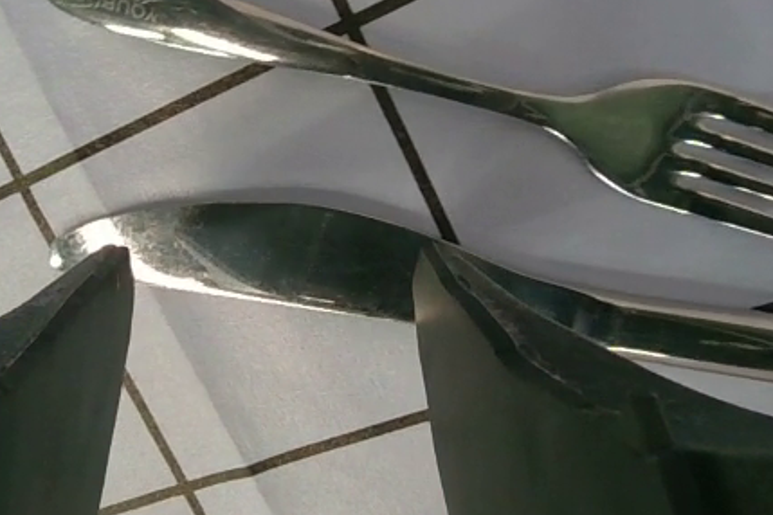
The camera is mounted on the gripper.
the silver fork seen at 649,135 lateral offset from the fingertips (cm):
7 to the right
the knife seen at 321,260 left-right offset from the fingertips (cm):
1 to the right
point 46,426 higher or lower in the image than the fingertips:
lower
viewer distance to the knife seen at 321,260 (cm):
16
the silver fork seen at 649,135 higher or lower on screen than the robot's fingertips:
higher
